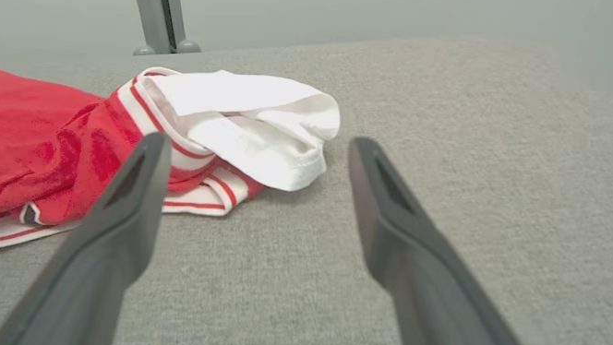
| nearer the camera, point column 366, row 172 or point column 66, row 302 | point column 66, row 302 |
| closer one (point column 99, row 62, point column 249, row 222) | point column 249, row 222 |
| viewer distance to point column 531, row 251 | 23.4 cm |
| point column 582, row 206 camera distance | 25.9 cm |
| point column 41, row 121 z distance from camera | 25.8 cm |
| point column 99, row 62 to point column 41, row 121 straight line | 16.8 cm |
